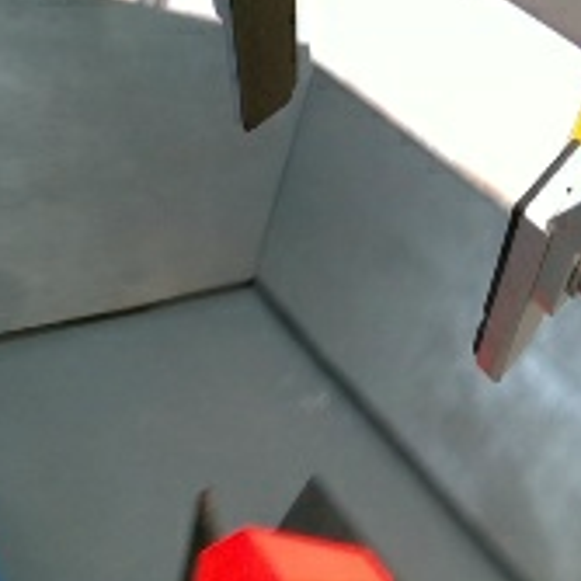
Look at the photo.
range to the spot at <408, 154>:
56.7 centimetres.
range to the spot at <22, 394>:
38.4 centimetres.
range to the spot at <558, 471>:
41.0 centimetres.
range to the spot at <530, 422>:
43.1 centimetres.
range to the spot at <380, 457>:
45.3 centimetres.
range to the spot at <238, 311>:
53.6 centimetres.
